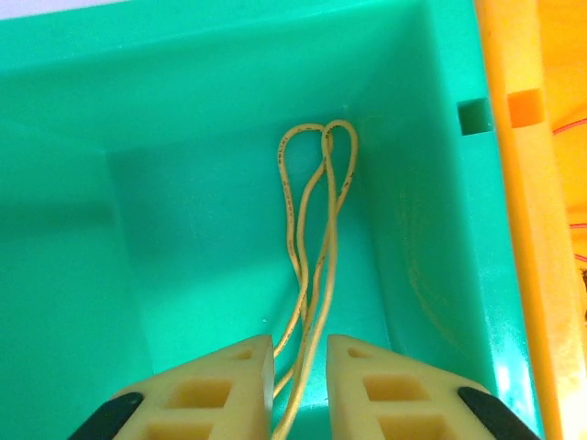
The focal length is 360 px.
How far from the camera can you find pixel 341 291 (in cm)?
14.7

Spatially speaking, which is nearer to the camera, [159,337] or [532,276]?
[532,276]

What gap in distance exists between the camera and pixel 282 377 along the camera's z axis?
14.8 cm

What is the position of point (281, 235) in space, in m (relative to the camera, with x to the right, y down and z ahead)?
(-0.005, 0.006, 0.145)

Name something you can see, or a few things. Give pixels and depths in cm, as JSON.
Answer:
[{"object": "green bin", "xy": [183, 93], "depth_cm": 9.3}]

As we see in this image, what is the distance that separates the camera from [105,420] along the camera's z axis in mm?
56

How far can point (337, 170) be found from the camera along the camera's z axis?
0.14 meters

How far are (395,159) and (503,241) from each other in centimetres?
3.9

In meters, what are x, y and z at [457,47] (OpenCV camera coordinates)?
(0.032, -0.034, 0.070)

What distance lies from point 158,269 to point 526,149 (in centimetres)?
12.8

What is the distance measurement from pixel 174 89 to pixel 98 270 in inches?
2.67

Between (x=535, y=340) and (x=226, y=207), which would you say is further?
(x=226, y=207)

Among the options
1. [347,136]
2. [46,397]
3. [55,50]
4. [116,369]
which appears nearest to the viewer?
[55,50]

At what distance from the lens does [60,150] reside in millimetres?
109

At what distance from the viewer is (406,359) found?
0.07 m

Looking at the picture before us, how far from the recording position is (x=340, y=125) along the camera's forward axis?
141mm

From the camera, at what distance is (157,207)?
0.462 feet
